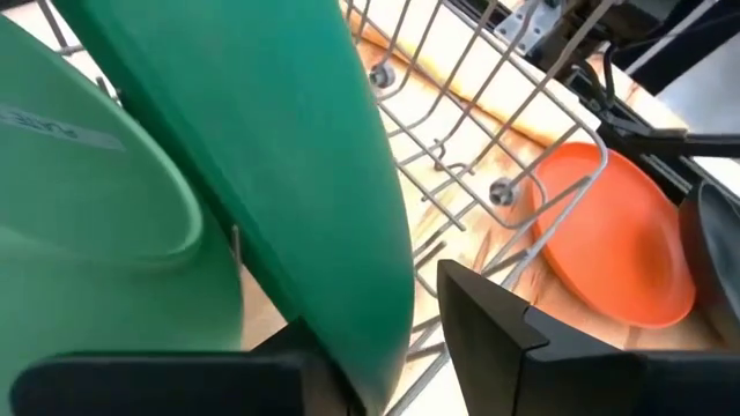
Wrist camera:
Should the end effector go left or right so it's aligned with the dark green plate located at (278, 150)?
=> Left.
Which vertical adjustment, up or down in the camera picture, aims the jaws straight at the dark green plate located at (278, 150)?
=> Up.
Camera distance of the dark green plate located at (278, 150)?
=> 0.067 m.
